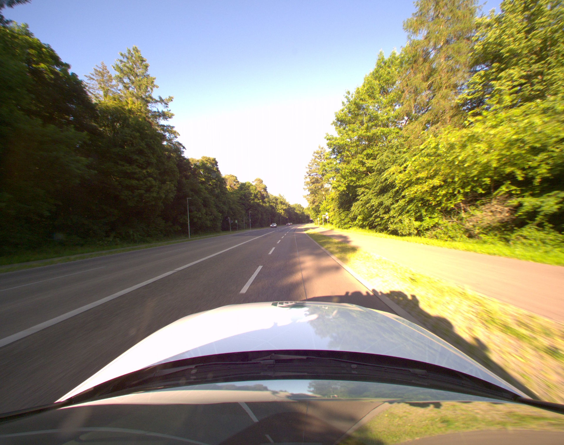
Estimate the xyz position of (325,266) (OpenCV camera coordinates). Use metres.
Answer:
(1.43, 1.62, 7.59)

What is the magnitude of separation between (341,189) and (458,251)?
50.6 feet

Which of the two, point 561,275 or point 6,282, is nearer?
point 561,275

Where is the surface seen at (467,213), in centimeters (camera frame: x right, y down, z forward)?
(1092, -48, 1269)

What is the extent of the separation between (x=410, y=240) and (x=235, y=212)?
171 ft

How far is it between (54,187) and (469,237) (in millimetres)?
24714

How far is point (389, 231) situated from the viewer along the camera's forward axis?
20.1 m

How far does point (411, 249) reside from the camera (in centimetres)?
1039

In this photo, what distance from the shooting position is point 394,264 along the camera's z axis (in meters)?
7.12

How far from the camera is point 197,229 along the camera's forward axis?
3626cm

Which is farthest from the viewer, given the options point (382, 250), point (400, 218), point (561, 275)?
point (400, 218)

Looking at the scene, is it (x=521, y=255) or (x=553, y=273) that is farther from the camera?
(x=521, y=255)

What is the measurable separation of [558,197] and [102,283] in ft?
50.2

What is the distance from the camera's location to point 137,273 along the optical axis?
276 inches

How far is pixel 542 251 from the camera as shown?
7611mm

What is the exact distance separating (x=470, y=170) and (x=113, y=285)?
46.5 ft

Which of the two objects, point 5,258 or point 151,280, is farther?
point 5,258

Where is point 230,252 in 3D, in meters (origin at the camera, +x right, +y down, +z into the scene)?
(-3.17, 1.75, 12.04)

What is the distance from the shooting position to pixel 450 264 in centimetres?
685

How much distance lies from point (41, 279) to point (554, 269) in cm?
1491

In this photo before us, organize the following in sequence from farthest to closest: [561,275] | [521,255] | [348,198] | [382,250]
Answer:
[348,198] → [382,250] → [521,255] → [561,275]

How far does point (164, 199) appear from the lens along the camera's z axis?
2246cm

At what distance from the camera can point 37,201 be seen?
12679 millimetres
